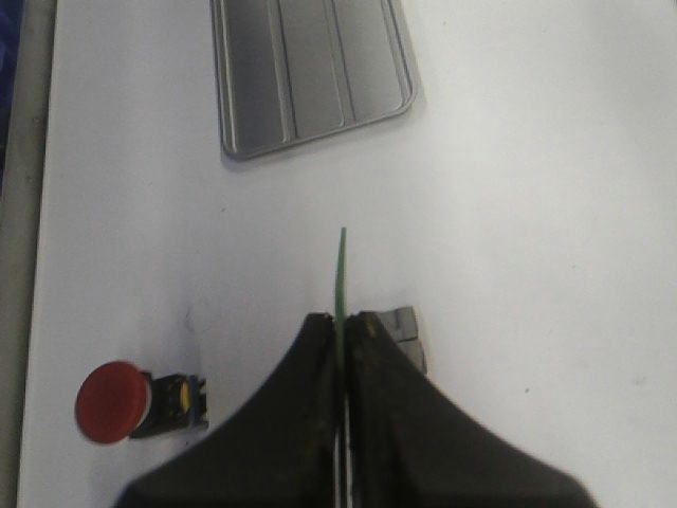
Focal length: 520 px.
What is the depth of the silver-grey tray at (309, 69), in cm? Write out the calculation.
True span ≈ 15.1 cm
Edge pixels: (218, 80), (412, 65)
Apparent span = √((412 - 218)² + (80 - 65)²) = 195 px
Depth = focal length × true span / apparent span = 520 × 15.1 / 195 = 40.3 cm
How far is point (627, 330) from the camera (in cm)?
28.5
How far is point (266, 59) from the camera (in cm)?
41.2
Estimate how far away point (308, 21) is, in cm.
41.6
